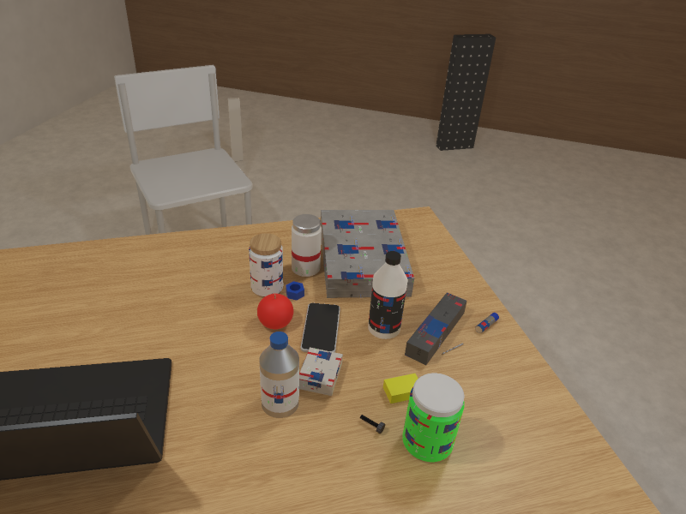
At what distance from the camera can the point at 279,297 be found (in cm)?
116.1

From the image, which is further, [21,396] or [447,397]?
[21,396]

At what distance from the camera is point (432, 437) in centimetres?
90.0

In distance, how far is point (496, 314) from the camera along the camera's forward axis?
1231 millimetres

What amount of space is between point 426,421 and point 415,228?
0.733 metres

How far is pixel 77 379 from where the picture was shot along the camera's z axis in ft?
3.387

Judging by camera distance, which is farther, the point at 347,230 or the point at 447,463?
the point at 347,230

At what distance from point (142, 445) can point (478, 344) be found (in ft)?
2.234

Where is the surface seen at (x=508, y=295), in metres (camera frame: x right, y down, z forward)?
(0.774, 0.178, 2.628)

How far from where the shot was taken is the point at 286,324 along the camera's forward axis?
1165 millimetres

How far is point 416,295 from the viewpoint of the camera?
51.08 inches

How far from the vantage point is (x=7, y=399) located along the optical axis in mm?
989

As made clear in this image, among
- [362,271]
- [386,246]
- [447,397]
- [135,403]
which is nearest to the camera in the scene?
[447,397]

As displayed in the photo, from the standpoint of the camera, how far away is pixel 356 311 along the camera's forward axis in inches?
48.95

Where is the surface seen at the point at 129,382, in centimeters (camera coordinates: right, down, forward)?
(-39.3, 23.1, 103.4)

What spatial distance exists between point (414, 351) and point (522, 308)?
158.2cm

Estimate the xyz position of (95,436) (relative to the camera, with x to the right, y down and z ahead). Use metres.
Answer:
(-0.343, 0.249, 0.780)

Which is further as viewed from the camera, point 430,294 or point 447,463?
point 430,294

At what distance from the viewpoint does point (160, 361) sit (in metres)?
1.078

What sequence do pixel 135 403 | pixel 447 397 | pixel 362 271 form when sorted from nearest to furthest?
pixel 447 397 → pixel 135 403 → pixel 362 271

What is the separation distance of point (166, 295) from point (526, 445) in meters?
0.800

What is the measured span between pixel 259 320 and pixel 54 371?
0.398 metres

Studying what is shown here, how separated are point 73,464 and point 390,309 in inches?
24.14
